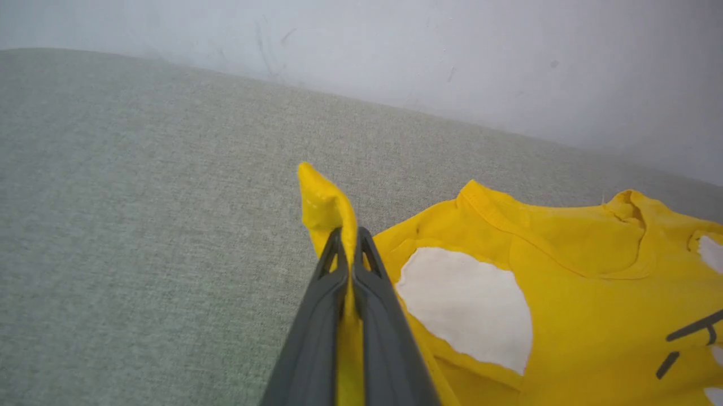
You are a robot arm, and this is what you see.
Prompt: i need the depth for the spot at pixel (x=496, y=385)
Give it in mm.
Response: I'd say 125 millimeters.

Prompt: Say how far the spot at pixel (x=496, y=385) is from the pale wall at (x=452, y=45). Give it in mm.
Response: I get 367 millimeters.

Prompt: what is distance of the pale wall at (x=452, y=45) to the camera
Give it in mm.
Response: Roughly 357 millimeters.

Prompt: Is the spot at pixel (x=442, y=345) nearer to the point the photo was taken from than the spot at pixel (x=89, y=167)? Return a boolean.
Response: true

